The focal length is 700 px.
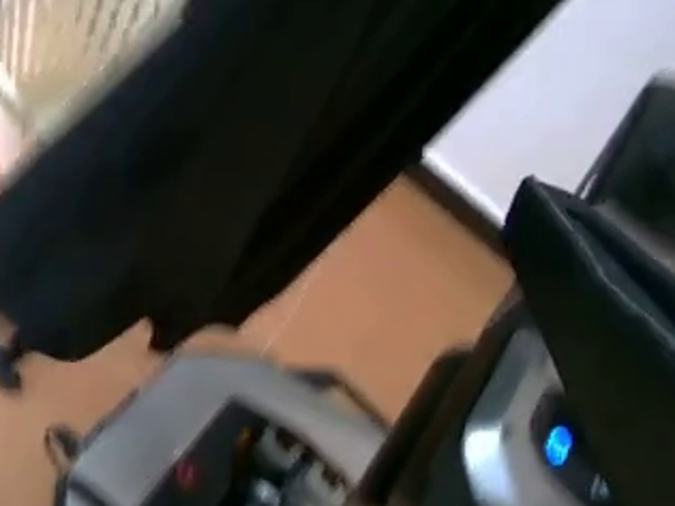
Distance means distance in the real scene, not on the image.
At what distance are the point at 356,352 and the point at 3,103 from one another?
2.852ft

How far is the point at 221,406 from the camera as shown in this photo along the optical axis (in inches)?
41.82

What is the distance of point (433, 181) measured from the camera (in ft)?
5.760

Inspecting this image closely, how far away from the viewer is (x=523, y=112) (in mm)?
1558

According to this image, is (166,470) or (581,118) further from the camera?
(581,118)

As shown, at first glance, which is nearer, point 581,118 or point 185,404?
point 185,404

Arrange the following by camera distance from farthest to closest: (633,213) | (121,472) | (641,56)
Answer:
1. (641,56)
2. (121,472)
3. (633,213)

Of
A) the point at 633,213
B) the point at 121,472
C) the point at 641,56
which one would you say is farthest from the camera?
the point at 641,56

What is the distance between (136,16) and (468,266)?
3.183 ft

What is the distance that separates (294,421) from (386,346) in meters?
0.464

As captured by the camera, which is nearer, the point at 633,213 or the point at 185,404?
the point at 633,213

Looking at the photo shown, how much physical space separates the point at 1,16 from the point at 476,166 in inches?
42.94

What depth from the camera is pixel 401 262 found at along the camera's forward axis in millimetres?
1660

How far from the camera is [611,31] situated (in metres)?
1.374

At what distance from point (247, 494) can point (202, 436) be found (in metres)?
0.118

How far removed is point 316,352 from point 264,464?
36.0 centimetres

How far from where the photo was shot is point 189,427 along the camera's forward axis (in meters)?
1.020

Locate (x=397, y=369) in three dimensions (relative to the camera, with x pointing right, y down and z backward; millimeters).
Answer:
(118, 246, -1536)

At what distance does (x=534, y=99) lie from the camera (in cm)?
152.6

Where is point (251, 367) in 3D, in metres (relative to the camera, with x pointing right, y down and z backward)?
(-0.140, 0.183, -1.114)

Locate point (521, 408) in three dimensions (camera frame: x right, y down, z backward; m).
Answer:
(0.114, 0.099, -0.476)

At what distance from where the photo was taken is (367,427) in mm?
1176

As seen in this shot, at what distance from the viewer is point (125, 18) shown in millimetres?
1262
